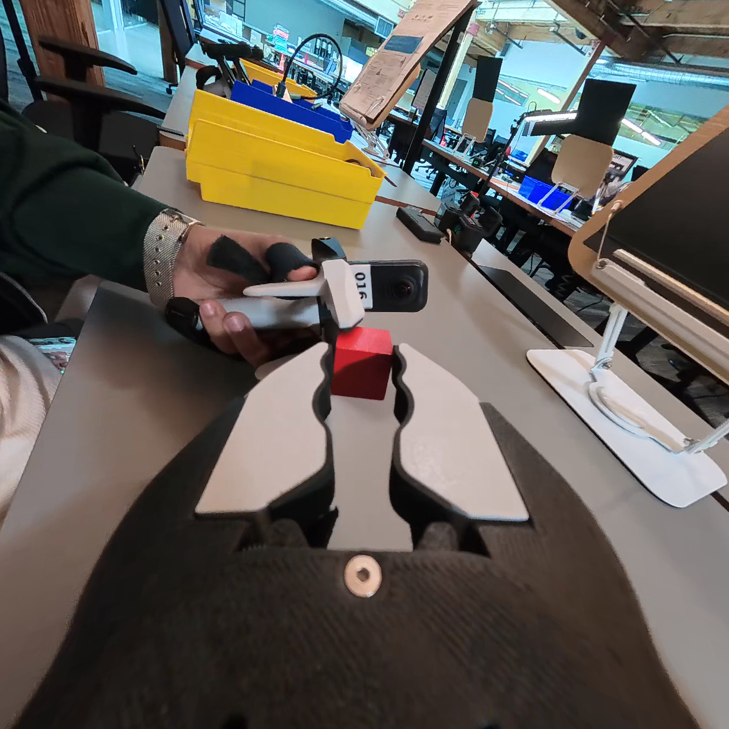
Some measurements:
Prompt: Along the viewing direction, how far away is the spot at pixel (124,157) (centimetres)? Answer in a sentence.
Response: The z-distance from the camera to the spot at pixel (124,157) is 80.3 centimetres.

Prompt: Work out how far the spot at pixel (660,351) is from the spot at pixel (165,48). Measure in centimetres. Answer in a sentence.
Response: The spot at pixel (660,351) and the spot at pixel (165,48) sit about 636.5 centimetres from each other.

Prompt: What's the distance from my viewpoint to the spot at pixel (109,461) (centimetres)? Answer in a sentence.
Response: In this image, the depth of the spot at pixel (109,461) is roughly 17.7 centimetres.

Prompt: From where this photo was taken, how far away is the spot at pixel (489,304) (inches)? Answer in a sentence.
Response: From the lens, the spot at pixel (489,304) is about 20.7 inches away.

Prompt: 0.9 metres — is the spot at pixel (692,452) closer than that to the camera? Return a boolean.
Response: true

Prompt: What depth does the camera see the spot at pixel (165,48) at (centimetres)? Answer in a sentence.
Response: In this image, the depth of the spot at pixel (165,48) is roughly 387.7 centimetres.

